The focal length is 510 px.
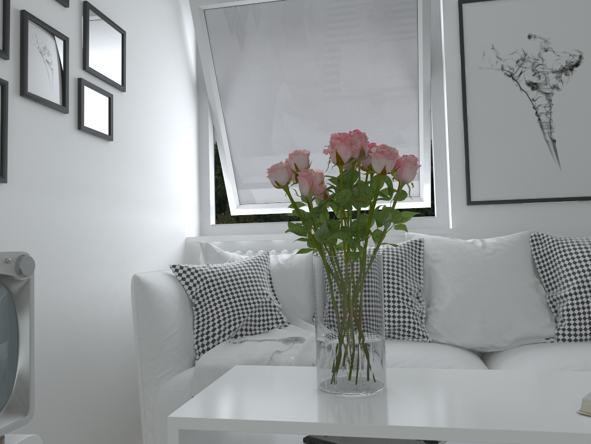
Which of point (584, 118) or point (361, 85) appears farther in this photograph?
point (361, 85)

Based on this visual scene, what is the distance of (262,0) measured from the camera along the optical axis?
278cm

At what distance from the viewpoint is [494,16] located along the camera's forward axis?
8.64 feet

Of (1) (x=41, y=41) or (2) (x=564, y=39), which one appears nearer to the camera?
(1) (x=41, y=41)

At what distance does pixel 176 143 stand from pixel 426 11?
149 cm

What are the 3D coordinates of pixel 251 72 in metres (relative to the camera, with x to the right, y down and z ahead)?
(-0.26, -0.87, 2.99)

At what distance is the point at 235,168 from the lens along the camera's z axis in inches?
130

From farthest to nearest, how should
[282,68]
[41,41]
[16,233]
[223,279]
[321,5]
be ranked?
[282,68] → [321,5] → [223,279] → [41,41] → [16,233]

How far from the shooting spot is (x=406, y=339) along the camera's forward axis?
207cm

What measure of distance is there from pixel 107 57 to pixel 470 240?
174 cm

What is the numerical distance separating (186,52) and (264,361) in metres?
1.95

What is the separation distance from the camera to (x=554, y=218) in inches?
100

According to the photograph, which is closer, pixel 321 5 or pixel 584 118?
pixel 584 118

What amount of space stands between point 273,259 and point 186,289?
1.59 ft

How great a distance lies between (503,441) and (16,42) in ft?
5.59

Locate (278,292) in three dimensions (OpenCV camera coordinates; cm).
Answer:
(-8, 32, 230)

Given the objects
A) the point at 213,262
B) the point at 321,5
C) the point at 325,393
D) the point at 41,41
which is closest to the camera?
the point at 325,393

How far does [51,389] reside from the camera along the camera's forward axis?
1696mm

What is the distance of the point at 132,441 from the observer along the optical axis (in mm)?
2193

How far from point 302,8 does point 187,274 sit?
63.6 inches

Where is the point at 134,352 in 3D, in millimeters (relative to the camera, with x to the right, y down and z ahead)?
(-705, 568, 2236)

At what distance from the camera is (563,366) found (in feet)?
5.38

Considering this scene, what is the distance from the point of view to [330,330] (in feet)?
3.74
